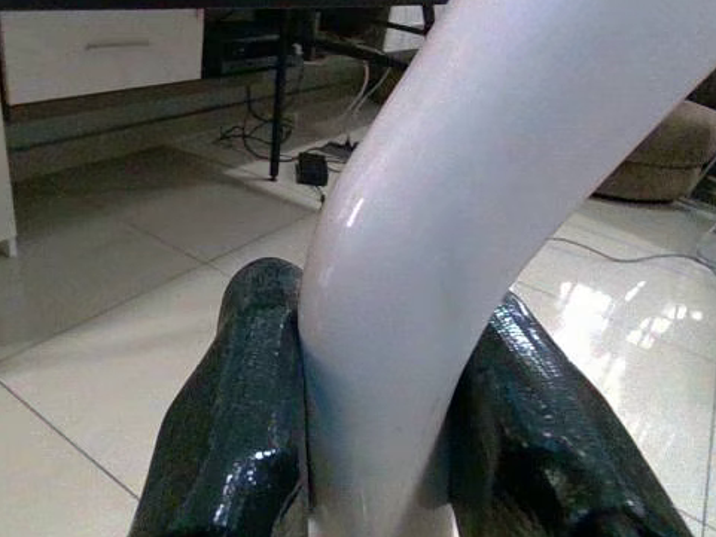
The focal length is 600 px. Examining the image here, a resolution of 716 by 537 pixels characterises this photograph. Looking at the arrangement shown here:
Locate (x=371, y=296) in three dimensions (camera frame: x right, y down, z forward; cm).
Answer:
(0.1, 0.3, 6.3)

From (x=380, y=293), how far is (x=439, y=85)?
2.2 cm

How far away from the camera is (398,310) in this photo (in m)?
0.06

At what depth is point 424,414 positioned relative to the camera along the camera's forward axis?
0.07m

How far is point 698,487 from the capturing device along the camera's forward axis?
0.93 metres

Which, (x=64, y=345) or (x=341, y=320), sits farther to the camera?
(x=64, y=345)

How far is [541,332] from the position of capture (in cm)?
7.3

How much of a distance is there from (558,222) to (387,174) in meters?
0.02

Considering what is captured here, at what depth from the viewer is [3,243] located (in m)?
1.12

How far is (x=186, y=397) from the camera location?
63 mm

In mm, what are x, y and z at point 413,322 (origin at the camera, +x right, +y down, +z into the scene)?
(6, 6, 63)

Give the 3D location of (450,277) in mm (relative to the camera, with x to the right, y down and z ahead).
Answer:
(9, 1, 62)

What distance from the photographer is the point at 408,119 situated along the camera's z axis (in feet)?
0.20

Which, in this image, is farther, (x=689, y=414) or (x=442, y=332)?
(x=689, y=414)

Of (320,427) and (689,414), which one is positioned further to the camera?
(689,414)

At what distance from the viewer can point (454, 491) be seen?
73 mm

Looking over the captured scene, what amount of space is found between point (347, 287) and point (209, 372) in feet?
0.06

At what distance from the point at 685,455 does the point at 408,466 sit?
3.490 ft

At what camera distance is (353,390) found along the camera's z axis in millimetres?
67
